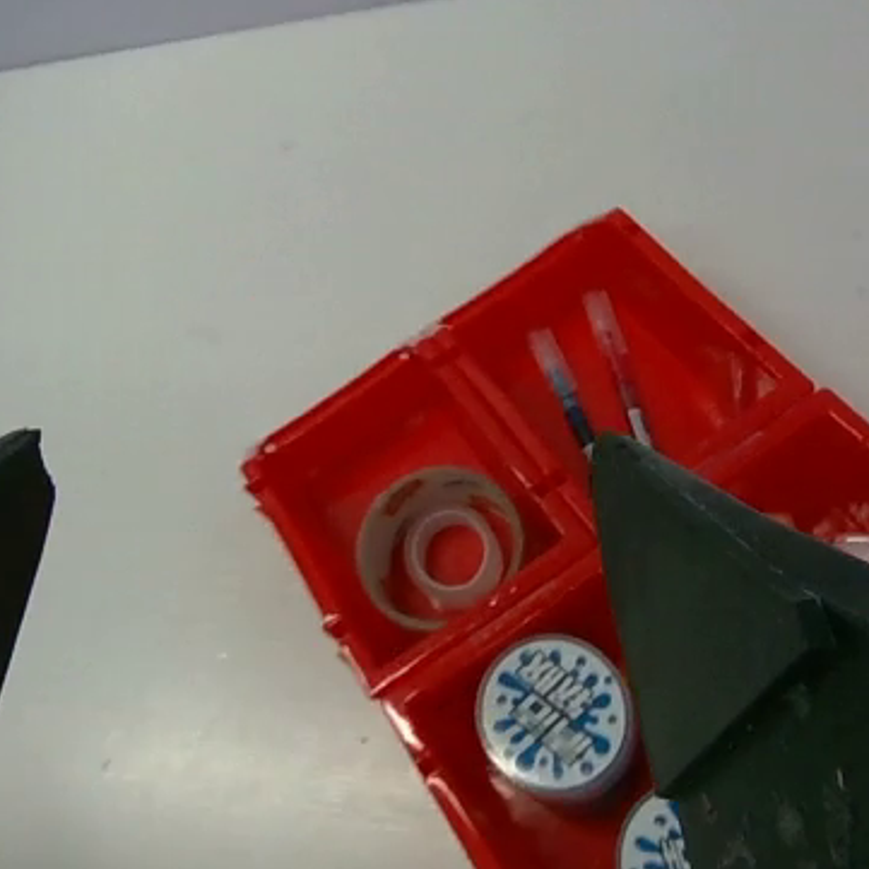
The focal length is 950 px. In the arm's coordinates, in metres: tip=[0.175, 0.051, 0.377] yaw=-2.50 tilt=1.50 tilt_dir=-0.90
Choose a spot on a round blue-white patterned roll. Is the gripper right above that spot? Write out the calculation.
Round blue-white patterned roll: pixel (554, 706)
Spot straight below the gripper: (577, 782)
Gap right in the picture ~ -0.006 m
Gap up in the picture ~ 0.029 m
Picture right, in the arm's axes = (cos(yaw), sin(yaw)) = (cos(-2.50), sin(-2.50)) = (-0.801, -0.598)
Picture up, in the arm's axes = (-sin(yaw), cos(yaw)) = (0.598, -0.801)
Move = gap right * picture right + gap up * picture up = -0.006 * (-0.801, -0.598) + 0.029 * (0.598, -0.801) = (0.022, -0.020) m
Goal = tip + move = (0.175, 0.051) + (0.022, -0.020) = (0.197, 0.031) m
Length of the move = sqrt(0.022**2 + (-0.020)**2) = 0.030 m
Lined up (within 0.02 m)? 0.030 >= 0.02, so no
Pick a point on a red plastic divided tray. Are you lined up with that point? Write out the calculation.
Red plastic divided tray: pixel (463, 398)
Spot straight below the gripper: (577, 782)
Gap right in the picture ~ -0.033 m
Gap up in the picture ~ 0.175 m
Picture right, in the arm's axes = (cos(yaw), sin(yaw)) = (cos(-2.50), sin(-2.50)) = (-0.801, -0.598)
Picture up, in the arm's axes = (-sin(yaw), cos(yaw)) = (0.598, -0.801)
Move = gap right * picture right + gap up * picture up = -0.033 * (-0.801, -0.598) + 0.175 * (0.598, -0.801) = (0.131, -0.120) m
Goal = tip + move = (0.175, 0.051) + (0.131, -0.120) = (0.306, -0.069) m
Length of the move = sqrt(0.131**2 + (-0.120)**2) = 0.178 m
Lined up (within 0.02 m)? 0.178 >= 0.02, so no
